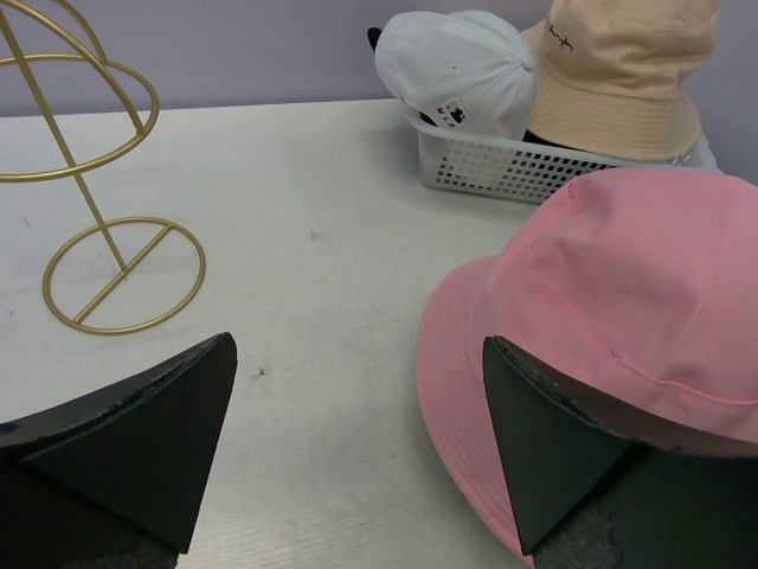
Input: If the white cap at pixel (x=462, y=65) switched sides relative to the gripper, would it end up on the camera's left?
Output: Yes.
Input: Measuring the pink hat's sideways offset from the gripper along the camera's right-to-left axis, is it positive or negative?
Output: Negative.
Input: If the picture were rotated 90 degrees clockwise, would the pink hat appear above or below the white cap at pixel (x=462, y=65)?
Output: Below.
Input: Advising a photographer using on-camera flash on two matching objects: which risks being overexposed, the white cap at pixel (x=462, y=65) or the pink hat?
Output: The pink hat.
